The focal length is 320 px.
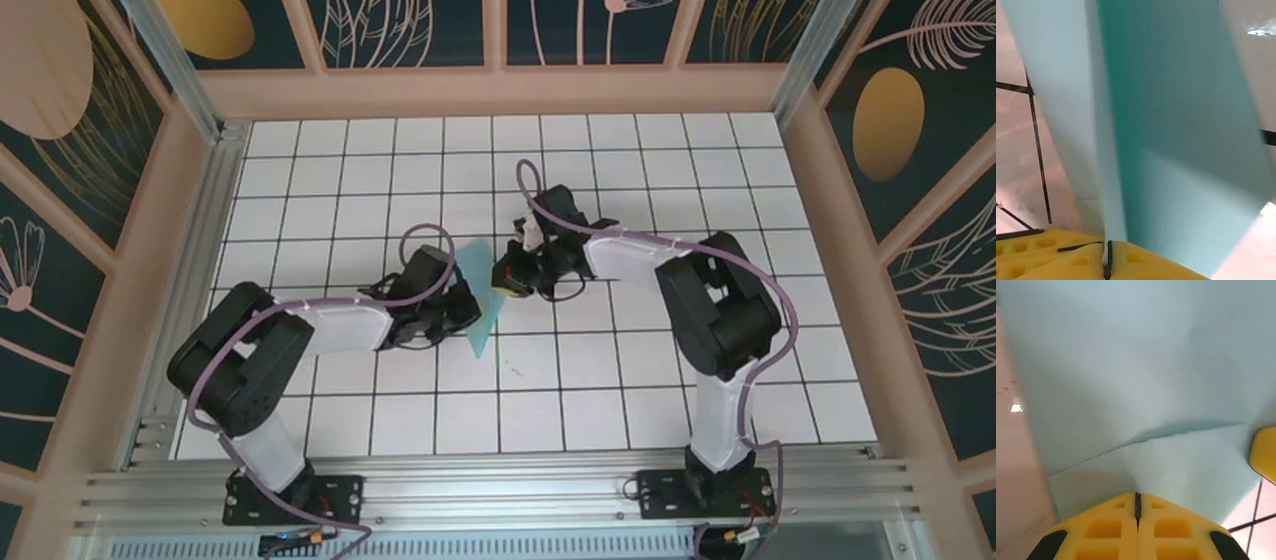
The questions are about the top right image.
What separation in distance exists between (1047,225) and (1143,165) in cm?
10.2

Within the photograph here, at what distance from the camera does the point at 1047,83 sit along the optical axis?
0.15m

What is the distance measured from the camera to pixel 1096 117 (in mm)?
138

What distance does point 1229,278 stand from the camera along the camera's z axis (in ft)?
0.39

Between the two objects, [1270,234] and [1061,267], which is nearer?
[1061,267]

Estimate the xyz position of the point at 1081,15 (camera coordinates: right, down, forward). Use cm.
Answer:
(-2.1, -4.9, 12.5)

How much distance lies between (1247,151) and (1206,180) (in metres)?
0.02

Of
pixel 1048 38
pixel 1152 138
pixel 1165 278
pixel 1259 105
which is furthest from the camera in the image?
pixel 1048 38

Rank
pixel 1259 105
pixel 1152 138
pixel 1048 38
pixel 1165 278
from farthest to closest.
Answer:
pixel 1048 38
pixel 1152 138
pixel 1259 105
pixel 1165 278

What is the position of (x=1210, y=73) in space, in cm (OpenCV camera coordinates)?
(2.2, -2.0, 9.9)

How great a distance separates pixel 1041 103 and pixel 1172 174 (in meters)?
0.08

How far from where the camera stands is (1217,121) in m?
0.10

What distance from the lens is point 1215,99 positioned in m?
0.10

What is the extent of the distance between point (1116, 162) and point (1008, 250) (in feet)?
0.21

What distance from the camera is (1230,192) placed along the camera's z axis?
0.11 meters

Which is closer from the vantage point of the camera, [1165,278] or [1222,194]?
[1165,278]

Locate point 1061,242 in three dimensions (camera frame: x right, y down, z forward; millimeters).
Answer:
(-34, 47, 144)

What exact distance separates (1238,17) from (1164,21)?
0.02m

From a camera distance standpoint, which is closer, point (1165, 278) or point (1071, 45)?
point (1165, 278)

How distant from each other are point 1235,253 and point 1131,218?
0.05m

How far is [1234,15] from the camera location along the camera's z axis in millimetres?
89

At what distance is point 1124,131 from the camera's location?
0.13 meters

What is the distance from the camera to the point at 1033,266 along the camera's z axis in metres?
0.13
